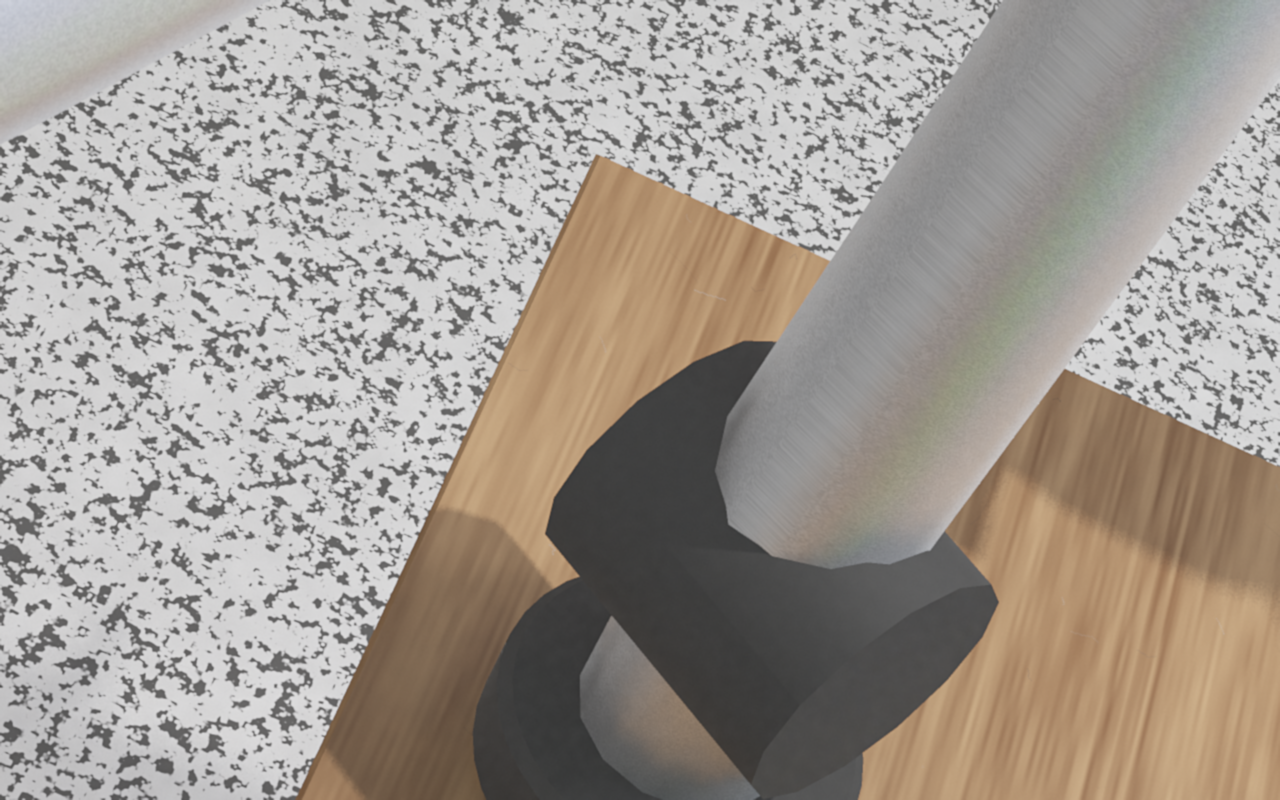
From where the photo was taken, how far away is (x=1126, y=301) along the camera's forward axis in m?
2.515

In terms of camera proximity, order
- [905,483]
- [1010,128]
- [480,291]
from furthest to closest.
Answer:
[480,291] → [905,483] → [1010,128]

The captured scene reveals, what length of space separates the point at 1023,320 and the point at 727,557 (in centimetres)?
12.4

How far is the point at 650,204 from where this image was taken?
130.3 centimetres

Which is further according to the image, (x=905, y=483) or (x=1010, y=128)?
(x=905, y=483)

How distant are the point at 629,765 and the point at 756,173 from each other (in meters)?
1.429

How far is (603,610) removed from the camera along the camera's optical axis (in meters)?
1.121

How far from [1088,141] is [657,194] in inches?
16.71

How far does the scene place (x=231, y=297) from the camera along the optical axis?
2237 millimetres

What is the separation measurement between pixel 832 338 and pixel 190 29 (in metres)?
0.467

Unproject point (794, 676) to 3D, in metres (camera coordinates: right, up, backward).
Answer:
(0.044, -0.079, -0.991)

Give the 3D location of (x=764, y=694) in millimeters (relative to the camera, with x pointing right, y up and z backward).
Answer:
(36, -85, -997)

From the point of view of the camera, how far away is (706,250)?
1.297m

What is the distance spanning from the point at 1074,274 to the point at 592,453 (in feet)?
0.560

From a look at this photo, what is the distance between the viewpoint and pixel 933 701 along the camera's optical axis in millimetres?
1189

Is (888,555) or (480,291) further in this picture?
(480,291)

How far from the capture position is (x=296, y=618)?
2087mm

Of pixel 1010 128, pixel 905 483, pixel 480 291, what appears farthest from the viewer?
pixel 480 291

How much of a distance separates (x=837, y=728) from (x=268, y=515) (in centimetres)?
113.6

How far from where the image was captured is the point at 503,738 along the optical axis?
1081mm

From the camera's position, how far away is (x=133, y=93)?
91.63 inches

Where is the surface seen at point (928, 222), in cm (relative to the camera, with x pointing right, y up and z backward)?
(7.8, 4.8, -93.3)

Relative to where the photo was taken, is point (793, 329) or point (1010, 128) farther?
point (793, 329)
